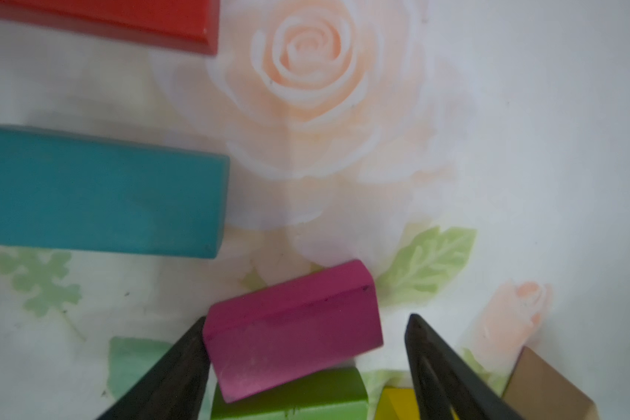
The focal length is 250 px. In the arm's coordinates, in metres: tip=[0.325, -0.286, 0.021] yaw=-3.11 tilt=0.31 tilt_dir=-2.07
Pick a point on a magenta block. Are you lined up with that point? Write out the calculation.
Magenta block: at (291, 333)
Going straight down, the gripper lands at: (312, 331)
Gap right in the image ≈ -0.009 m
Gap up in the image ≈ 0.004 m
Image right, in the arm's axes = (cos(yaw), sin(yaw)) = (cos(-3.11), sin(-3.11)) = (-1.000, -0.032)
Image up, in the arm's axes = (-sin(yaw), cos(yaw)) = (0.032, -1.000)
Move = gap right · image right + gap up · image up = -0.009 · (-1.000, -0.032) + 0.004 · (0.032, -1.000) = (0.009, -0.004) m
Target = tip + move = (0.325, -0.286) + (0.009, -0.004) = (0.334, -0.290) m
Length of the move = √(0.009² + (-0.004)²) = 0.010 m
Lined up (within 0.02 m)? 0.010 < 0.02, so yes
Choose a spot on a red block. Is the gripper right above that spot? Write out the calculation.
Red block: at (117, 8)
Going straight down, the gripper lands at: (312, 331)
Gap right in the image ≈ -0.051 m
Gap up in the image ≈ 0.099 m
Image right, in the arm's axes = (cos(yaw), sin(yaw)) = (cos(-3.11), sin(-3.11)) = (-1.000, -0.032)
Image up, in the arm's axes = (-sin(yaw), cos(yaw)) = (0.032, -1.000)
Move = gap right · image right + gap up · image up = -0.051 · (-1.000, -0.032) + 0.099 · (0.032, -1.000) = (0.054, -0.097) m
Target = tip + move = (0.325, -0.286) + (0.054, -0.097) = (0.379, -0.383) m
Length of the move = √(0.054² + (-0.097)²) = 0.111 m
Lined up (within 0.02 m)? 0.111 ≥ 0.02, so no
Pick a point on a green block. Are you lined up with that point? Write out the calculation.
Green block: at (291, 395)
Going straight down, the gripper lands at: (312, 331)
Gap right in the image ≈ -0.009 m
Gap up in the image ≈ -0.026 m
Image right, in the arm's axes = (cos(yaw), sin(yaw)) = (cos(-3.11), sin(-3.11)) = (-1.000, -0.032)
Image up, in the arm's axes = (-sin(yaw), cos(yaw)) = (0.032, -1.000)
Move = gap right · image right + gap up · image up = -0.009 · (-1.000, -0.032) + (-0.026) · (0.032, -1.000) = (0.008, 0.026) m
Target = tip + move = (0.325, -0.286) + (0.008, 0.026) = (0.333, -0.260) m
Length of the move = √(0.008² + 0.026²) = 0.027 m
Lined up (within 0.02 m)? 0.027 ≥ 0.02, so no
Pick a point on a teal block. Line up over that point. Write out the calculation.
Teal block: at (98, 192)
Going straight down, the gripper lands at: (312, 331)
Gap right in the image ≈ -0.062 m
Gap up in the image ≈ 0.054 m
Image right, in the arm's axes = (cos(yaw), sin(yaw)) = (cos(-3.11), sin(-3.11)) = (-1.000, -0.032)
Image up, in the arm's axes = (-sin(yaw), cos(yaw)) = (0.032, -1.000)
Move = gap right · image right + gap up · image up = -0.062 · (-1.000, -0.032) + 0.054 · (0.032, -1.000) = (0.064, -0.052) m
Target = tip + move = (0.325, -0.286) + (0.064, -0.052) = (0.389, -0.338) m
Length of the move = √(0.064² + (-0.052)²) = 0.082 m
Lined up already (within 0.02 m)? 0.082 ≥ 0.02, so no
